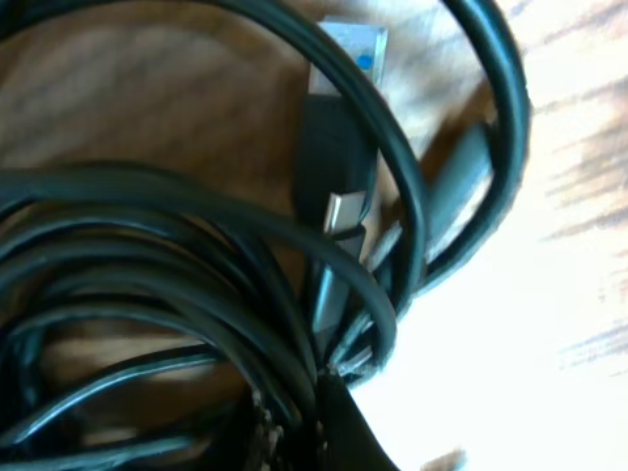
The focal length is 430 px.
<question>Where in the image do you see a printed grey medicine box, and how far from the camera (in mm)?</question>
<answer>This photo doesn't show any printed grey medicine box.</answer>
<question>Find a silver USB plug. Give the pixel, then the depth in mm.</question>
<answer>x=326, y=81, 79 millimeters</answer>
